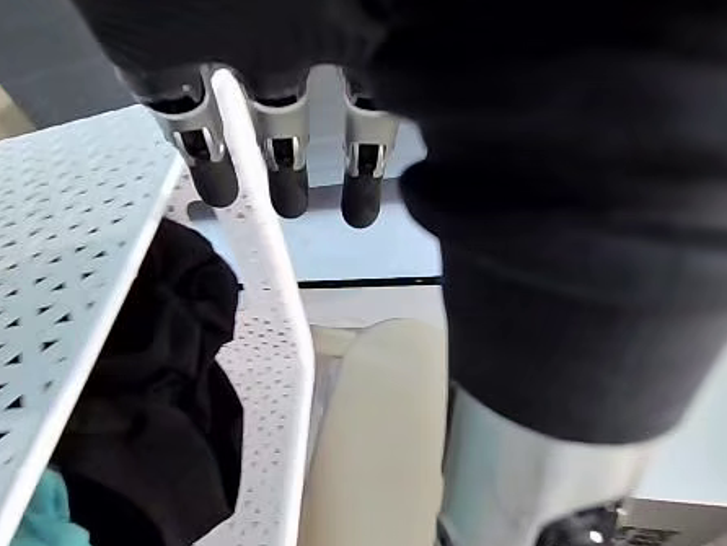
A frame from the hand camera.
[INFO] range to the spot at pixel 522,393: 8 centimeters
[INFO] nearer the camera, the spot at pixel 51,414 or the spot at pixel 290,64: the spot at pixel 290,64
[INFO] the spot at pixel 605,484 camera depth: 8 centimeters
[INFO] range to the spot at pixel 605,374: 7 centimeters
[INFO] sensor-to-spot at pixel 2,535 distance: 8 centimeters
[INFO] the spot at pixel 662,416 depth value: 7 centimeters
